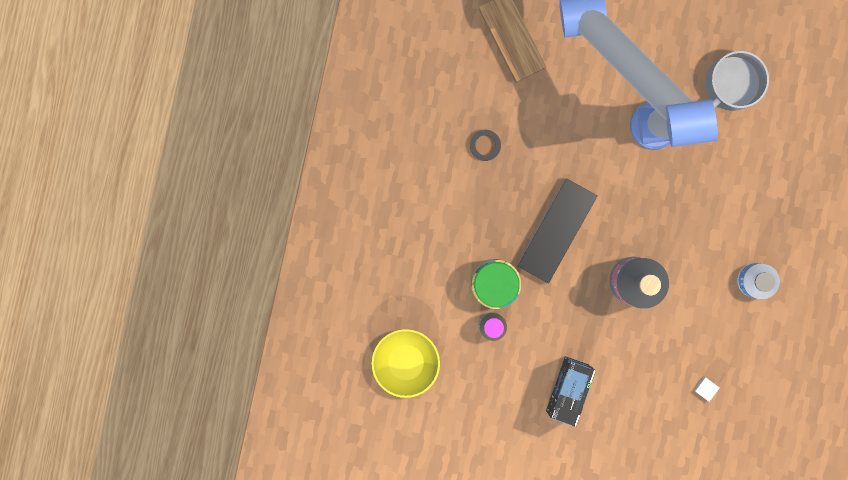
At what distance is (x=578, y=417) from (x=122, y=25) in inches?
50.09

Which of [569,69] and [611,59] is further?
[569,69]

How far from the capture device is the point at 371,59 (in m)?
3.97

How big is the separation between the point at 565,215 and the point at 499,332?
21.6 cm

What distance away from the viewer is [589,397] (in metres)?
3.97

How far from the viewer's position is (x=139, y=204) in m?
4.58

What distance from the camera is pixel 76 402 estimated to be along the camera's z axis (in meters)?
4.58

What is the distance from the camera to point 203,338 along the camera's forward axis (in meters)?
4.58

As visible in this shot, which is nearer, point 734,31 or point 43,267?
point 734,31

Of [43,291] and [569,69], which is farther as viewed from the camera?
[43,291]

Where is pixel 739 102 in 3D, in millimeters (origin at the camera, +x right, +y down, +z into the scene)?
(495, -216, 3967)

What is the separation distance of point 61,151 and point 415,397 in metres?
0.97

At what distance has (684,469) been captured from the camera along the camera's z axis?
3.97 m

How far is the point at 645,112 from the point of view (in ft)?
12.60

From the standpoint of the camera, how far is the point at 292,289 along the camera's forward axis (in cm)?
397.3

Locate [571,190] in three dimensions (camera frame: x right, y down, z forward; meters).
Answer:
(0.230, -0.077, 3.932)

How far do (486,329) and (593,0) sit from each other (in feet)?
1.87

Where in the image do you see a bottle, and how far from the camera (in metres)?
(639, 282), 3.698 metres
